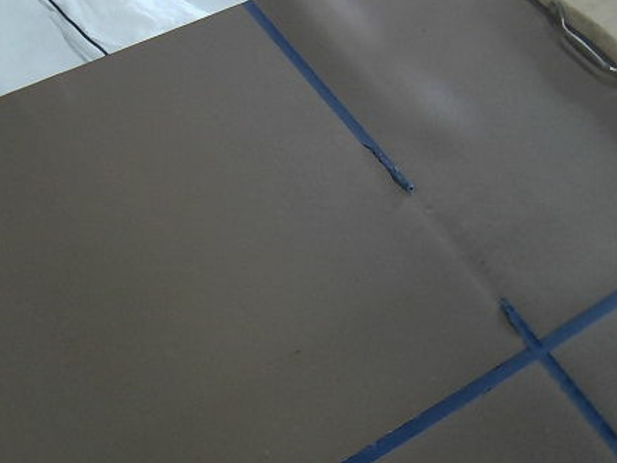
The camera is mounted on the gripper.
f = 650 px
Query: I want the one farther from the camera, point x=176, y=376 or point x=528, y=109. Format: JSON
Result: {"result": "point x=528, y=109"}
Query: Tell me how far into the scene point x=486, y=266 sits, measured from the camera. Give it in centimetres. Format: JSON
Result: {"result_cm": 48.6}
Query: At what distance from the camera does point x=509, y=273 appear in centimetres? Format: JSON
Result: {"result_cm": 48.5}
